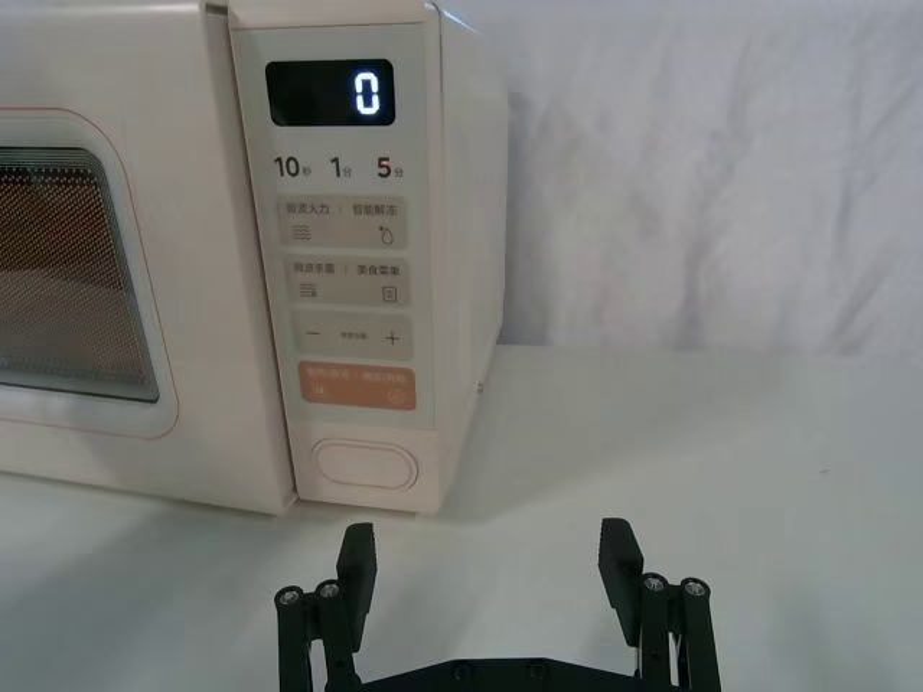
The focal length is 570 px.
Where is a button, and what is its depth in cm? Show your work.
Position in the image: (368, 464)
Opposite edges: (314, 459), (417, 468)
Apparent size = √((417 − 314)² + (468 − 459)²) = 103 px
Real size ≈ 5.6 cm
Depth = focal length × real size / apparent size = 570 × 5.6 / 103 = 31.0 cm
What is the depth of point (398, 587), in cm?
27.5
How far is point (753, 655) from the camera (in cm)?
24.2
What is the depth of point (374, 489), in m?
0.30
